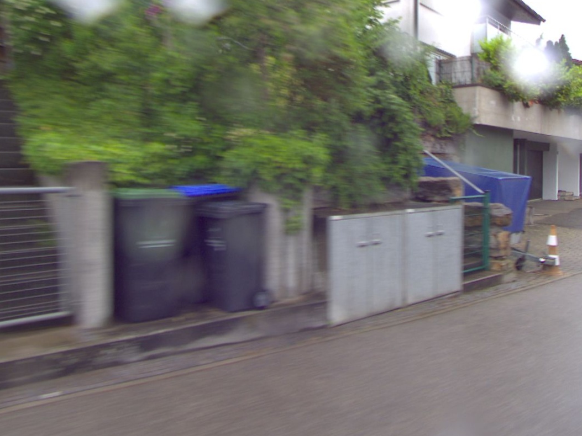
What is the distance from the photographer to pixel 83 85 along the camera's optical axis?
674 centimetres

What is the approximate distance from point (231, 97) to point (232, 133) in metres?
0.91

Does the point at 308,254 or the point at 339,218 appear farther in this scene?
the point at 339,218

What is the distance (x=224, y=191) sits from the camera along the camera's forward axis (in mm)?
5138

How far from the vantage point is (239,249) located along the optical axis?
4.72 m

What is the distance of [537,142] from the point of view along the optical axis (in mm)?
22425

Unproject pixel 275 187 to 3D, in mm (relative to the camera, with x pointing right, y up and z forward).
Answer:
(-136, 274, 4998)

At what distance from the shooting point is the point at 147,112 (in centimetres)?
546

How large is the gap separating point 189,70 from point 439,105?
312 inches

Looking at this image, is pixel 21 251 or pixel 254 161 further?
pixel 254 161

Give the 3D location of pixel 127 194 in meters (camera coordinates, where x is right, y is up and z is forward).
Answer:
(-1.27, 0.18, 4.30)

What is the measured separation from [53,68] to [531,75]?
35.3ft

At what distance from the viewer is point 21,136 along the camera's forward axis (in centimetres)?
608

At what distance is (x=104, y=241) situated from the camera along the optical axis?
13.8 ft

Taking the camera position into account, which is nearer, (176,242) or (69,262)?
(69,262)

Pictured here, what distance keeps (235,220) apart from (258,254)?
0.39 meters

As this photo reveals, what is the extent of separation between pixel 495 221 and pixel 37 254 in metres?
5.85

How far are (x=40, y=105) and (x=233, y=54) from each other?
8.67 feet

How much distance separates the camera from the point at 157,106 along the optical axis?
18.0ft

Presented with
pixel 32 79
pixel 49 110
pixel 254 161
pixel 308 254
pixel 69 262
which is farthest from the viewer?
pixel 32 79

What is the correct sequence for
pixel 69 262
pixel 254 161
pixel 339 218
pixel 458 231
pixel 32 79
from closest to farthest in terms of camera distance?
pixel 69 262 < pixel 254 161 < pixel 339 218 < pixel 32 79 < pixel 458 231

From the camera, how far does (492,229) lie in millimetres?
7723

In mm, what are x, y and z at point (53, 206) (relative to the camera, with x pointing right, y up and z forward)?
(-1725, 83, 4070)
